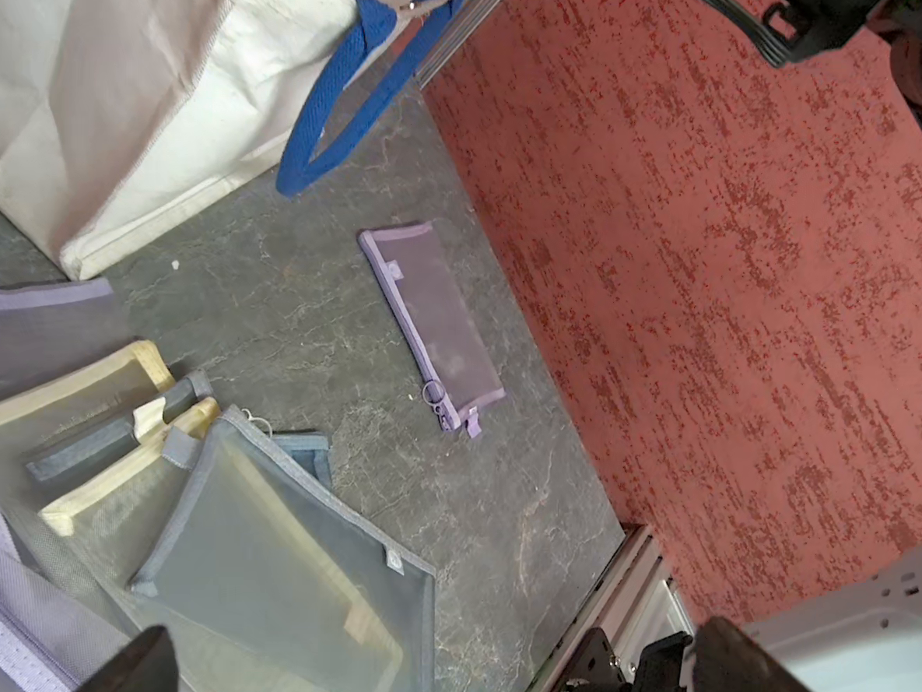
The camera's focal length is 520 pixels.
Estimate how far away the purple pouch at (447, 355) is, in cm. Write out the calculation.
Real size: about 23.1 cm
Edge pixels: (394, 227), (479, 430)
Apparent size = sqrt((479 - 394)^2 + (430 - 227)^2) = 220 px
Depth = focal length * real size / apparent size = 520 * 23.1 / 220 = 54.6 cm
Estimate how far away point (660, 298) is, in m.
0.681
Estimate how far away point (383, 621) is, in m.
0.401
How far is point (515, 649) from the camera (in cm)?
48.5
